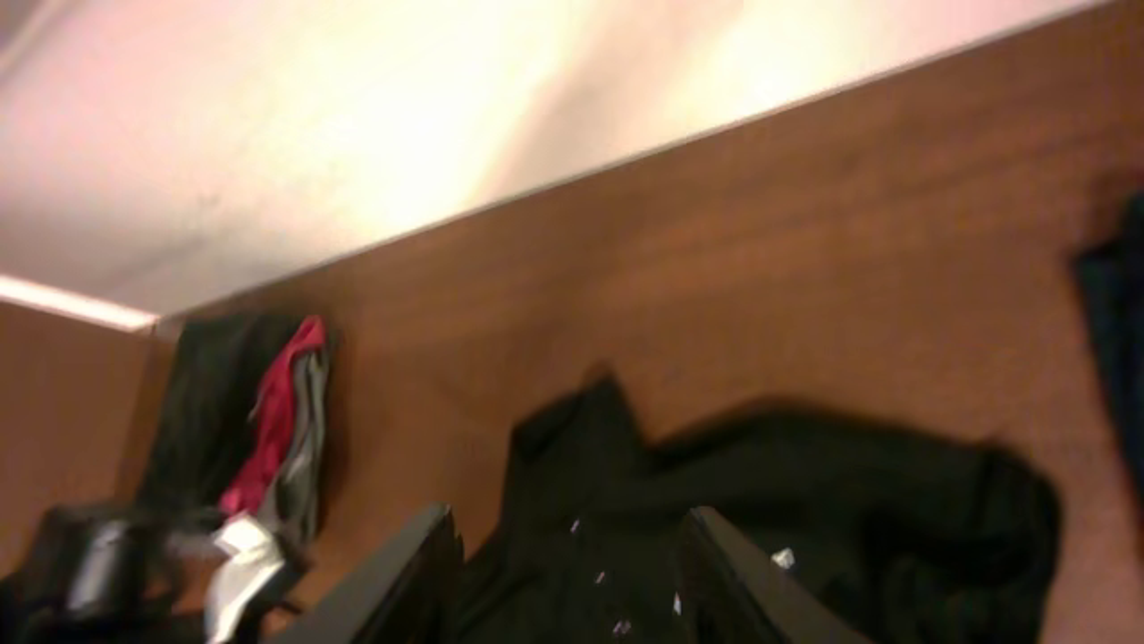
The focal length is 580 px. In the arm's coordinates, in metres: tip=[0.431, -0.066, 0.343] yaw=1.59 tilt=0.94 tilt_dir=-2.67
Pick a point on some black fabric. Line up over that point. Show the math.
Black fabric: pixel (912, 517)
Spot straight below the gripper: (843, 549)
Offset right in the image ≈ 0.041 m
Offset up in the image ≈ 0.018 m
Image right, in the arm's axes = (cos(yaw), sin(yaw)) = (cos(1.59), sin(1.59)) = (-0.019, 1.000)
Image up, in the arm's axes = (-sin(yaw), cos(yaw)) = (-1.000, -0.019)
Move = offset right × image right + offset up × image up = 0.041 × (-0.019, 1.000) + 0.018 × (-1.000, -0.019) = (-0.019, 0.041) m
Target = tip + move = (0.431, -0.066) + (-0.019, 0.041) = (0.412, -0.025) m
Distance to move = √((-0.019)² + 0.041²) = 0.045 m
Lined up to begin with (within 0.02 m)? 0.045 ≥ 0.02, so no
